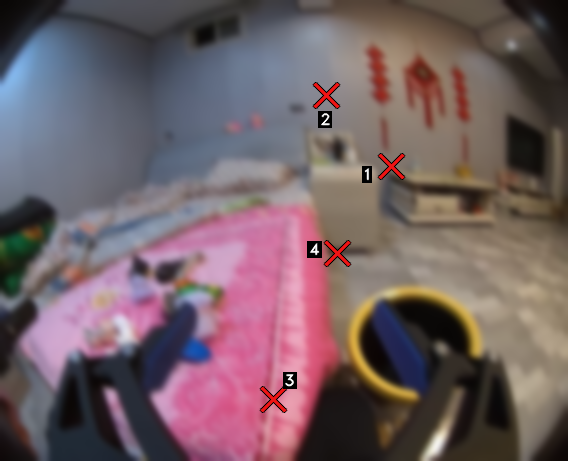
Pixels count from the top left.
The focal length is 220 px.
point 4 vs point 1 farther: Point 1
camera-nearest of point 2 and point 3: Point 3
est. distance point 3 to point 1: 265cm
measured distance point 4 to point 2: 180cm
